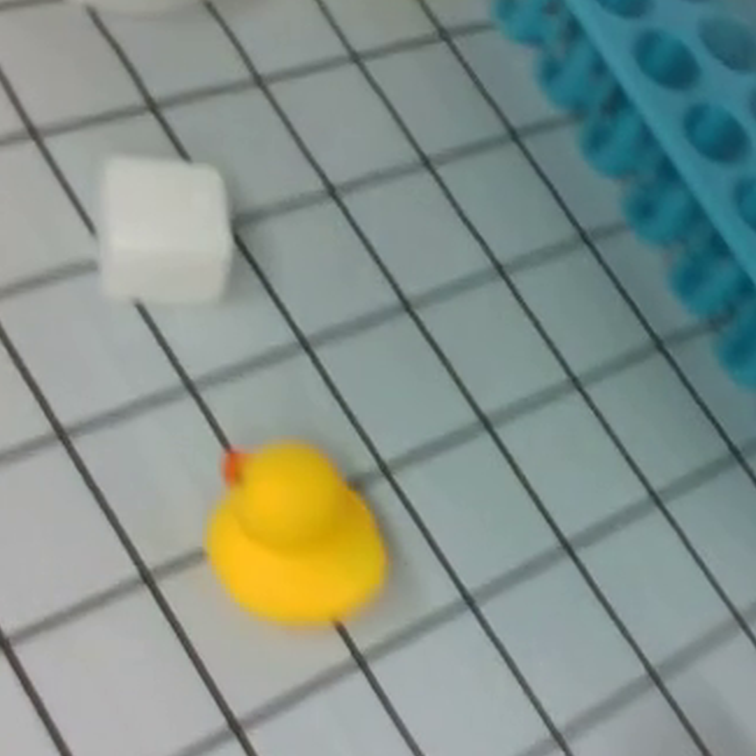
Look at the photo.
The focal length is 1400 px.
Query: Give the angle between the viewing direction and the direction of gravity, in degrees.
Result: 35
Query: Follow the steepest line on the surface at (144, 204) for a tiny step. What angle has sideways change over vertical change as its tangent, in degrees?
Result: 87
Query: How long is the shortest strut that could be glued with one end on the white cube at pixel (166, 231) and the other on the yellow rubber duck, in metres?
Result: 0.065
